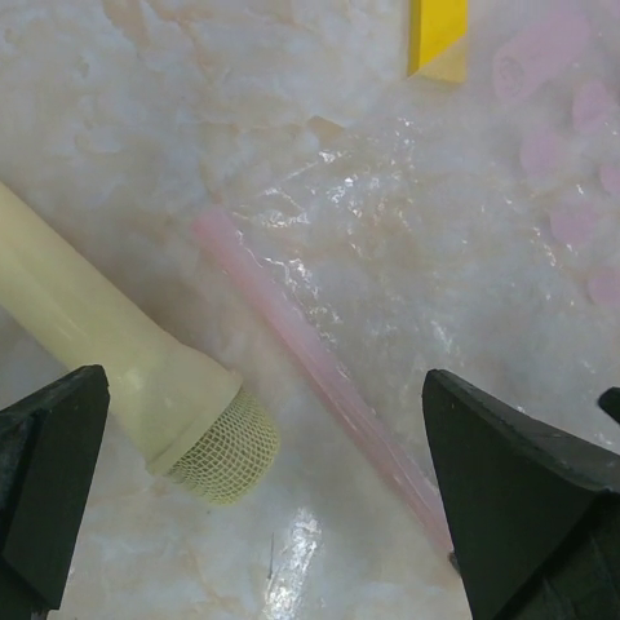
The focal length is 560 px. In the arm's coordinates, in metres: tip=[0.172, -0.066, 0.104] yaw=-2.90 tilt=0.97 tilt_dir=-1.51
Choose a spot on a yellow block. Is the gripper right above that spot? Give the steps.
Yellow block: pixel (434, 38)
Going straight down, the gripper lands at: (221, 375)
Gap right in the image ≈ 0.107 m
Gap up in the image ≈ 0.159 m
Image right, in the arm's axes = (cos(yaw), sin(yaw)) = (cos(-2.90), sin(-2.90)) = (-0.971, -0.239)
Image up, in the arm's axes = (-sin(yaw), cos(yaw)) = (0.239, -0.971)
Move = gap right * image right + gap up * image up = 0.107 * (-0.971, -0.239) + 0.159 * (0.239, -0.971) = (-0.066, -0.180) m
Target = tip + move = (0.172, -0.066) + (-0.066, -0.180) = (0.106, -0.246) m
Distance to move = sqrt((-0.066)^2 + (-0.180)^2) = 0.192 m
Lined up (within 0.02 m)? 0.192 >= 0.02, so no
